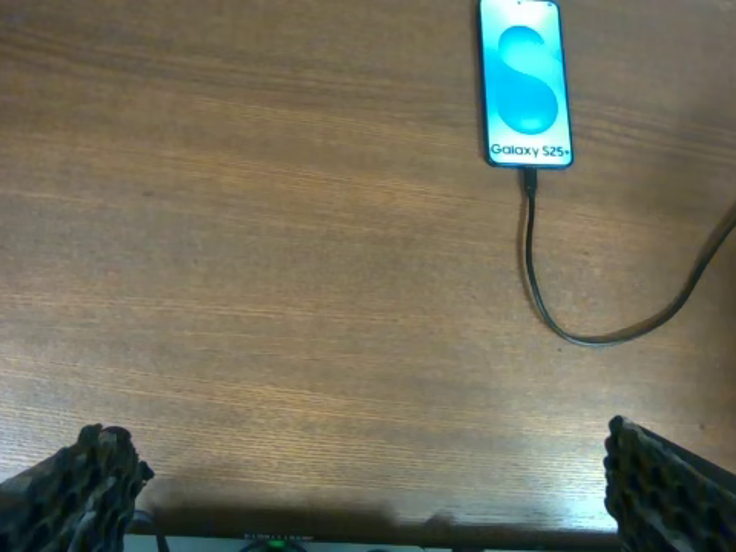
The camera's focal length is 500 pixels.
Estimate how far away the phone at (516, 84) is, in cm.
45.2
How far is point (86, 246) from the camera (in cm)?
35.9
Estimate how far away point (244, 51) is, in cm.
40.2
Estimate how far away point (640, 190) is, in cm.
43.3
